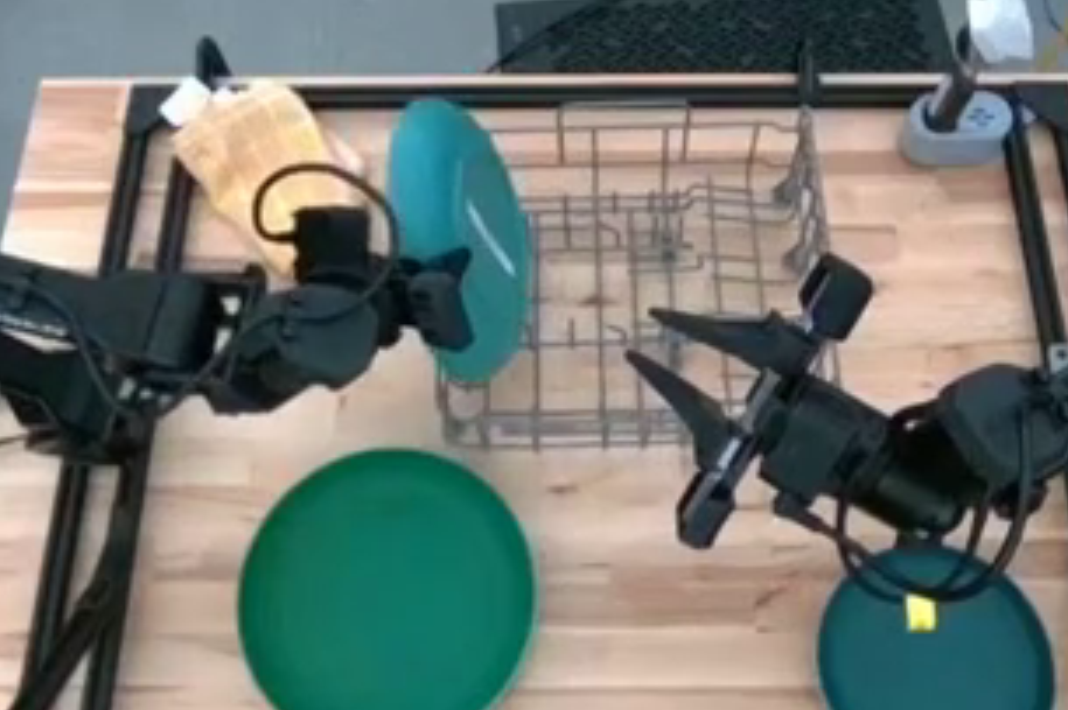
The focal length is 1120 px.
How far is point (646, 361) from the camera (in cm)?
64.2
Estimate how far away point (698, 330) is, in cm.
63.6
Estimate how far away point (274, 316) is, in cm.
68.3
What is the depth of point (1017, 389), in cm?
57.9
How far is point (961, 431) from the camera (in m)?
0.575
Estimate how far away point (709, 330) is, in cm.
63.5
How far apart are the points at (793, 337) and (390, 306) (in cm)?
31.7
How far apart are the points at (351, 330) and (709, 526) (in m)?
0.253
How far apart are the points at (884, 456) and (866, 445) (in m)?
0.013
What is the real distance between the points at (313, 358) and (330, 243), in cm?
12.0
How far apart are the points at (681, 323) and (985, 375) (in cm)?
16.5
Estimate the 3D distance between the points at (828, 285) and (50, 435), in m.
0.656
